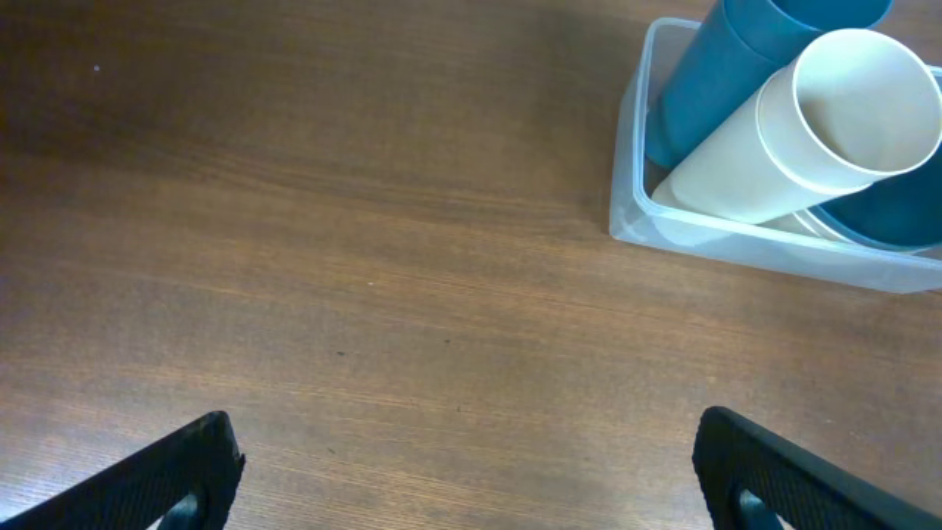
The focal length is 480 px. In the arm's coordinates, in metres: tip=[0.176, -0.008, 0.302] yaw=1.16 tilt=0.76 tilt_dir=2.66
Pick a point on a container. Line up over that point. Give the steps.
Container: at (645, 223)
Going straight down, the gripper lands at: (445, 420)
Error right in the picture ≈ 0.158 m
Error up in the picture ≈ 0.154 m
Picture right, in the arm's axes = (cos(yaw), sin(yaw)) = (cos(1.16), sin(1.16)) = (0.399, 0.917)
Picture up, in the arm's axes = (-sin(yaw), cos(yaw)) = (-0.917, 0.399)
Move = error right × picture right + error up × picture up = 0.158 × (0.399, 0.917) + 0.154 × (-0.917, 0.399) = (-0.078, 0.206) m
New position = tip + move = (0.176, -0.008) + (-0.078, 0.206) = (0.098, 0.198) m
Length of the move = √((-0.078)² + 0.206²) = 0.220 m
Lined up before moving (within 0.02 m)? 0.220 ≥ 0.02, so no
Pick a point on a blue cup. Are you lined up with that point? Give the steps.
Blue cup: at (757, 31)
Going straight down, the gripper lands at: (445, 420)
Error right in the picture ≈ 0.189 m
Error up in the picture ≈ 0.236 m
Picture right, in the arm's axes = (cos(yaw), sin(yaw)) = (cos(1.16), sin(1.16)) = (0.399, 0.917)
Picture up, in the arm's axes = (-sin(yaw), cos(yaw)) = (-0.917, 0.399)
Move = error right × picture right + error up × picture up = 0.189 × (0.399, 0.917) + 0.236 × (-0.917, 0.399) = (-0.141, 0.267) m
New position = tip + move = (0.176, -0.008) + (-0.141, 0.267) = (0.035, 0.259) m
Length of the move = √((-0.141)² + 0.267²) = 0.302 m
Lined up (within 0.02 m)? 0.302 ≥ 0.02, so no
